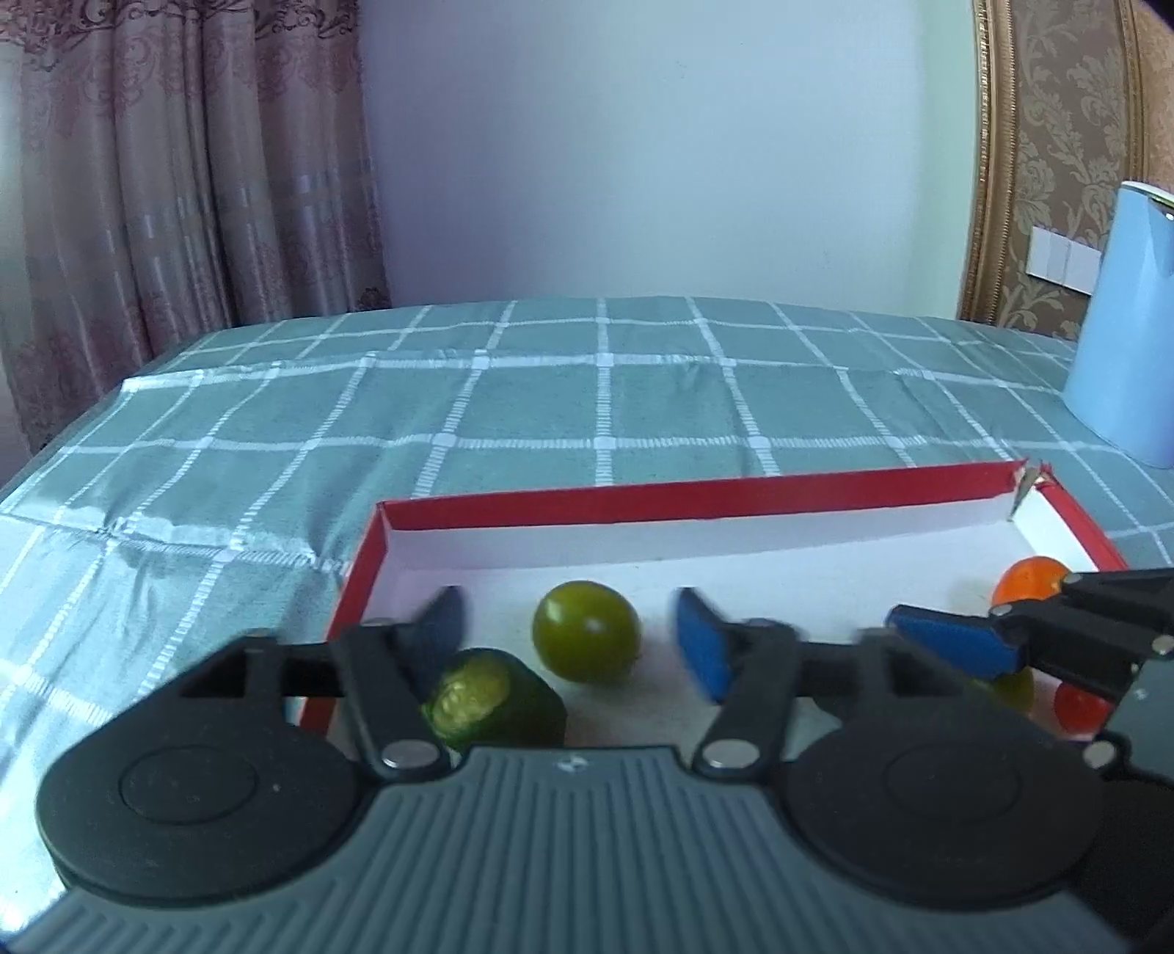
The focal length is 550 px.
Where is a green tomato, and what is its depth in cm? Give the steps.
Pixel: (585, 627)
Opposite edges: (532, 628), (640, 635)
Size in pixels = sqrt((640 - 532)**2 + (635 - 628)**2) = 108 px
Actual size ~ 3.3 cm
Depth = focal length * actual size / size in pixels = 550 * 3.3 / 108 = 16.8 cm
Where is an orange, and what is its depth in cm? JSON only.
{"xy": [1033, 577], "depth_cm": 15.2}
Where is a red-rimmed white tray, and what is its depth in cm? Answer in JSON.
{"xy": [821, 555], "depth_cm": 21.6}
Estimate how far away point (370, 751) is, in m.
0.06
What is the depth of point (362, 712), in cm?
6.9
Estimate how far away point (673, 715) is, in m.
0.16
